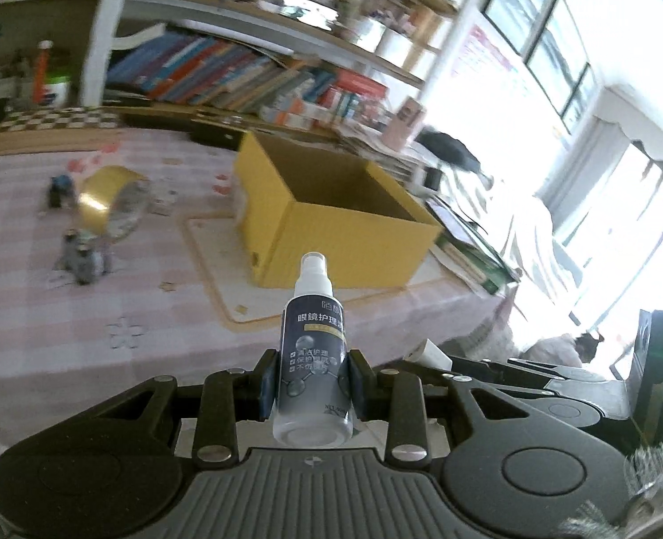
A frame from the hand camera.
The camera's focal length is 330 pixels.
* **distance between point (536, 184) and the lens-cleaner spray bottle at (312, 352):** 343.7 cm
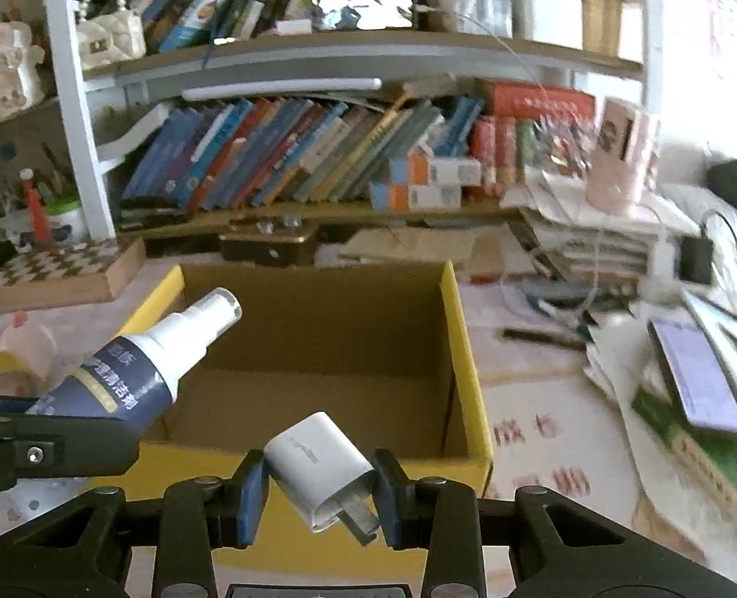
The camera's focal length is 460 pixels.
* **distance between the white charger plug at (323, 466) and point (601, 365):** 37.5 cm
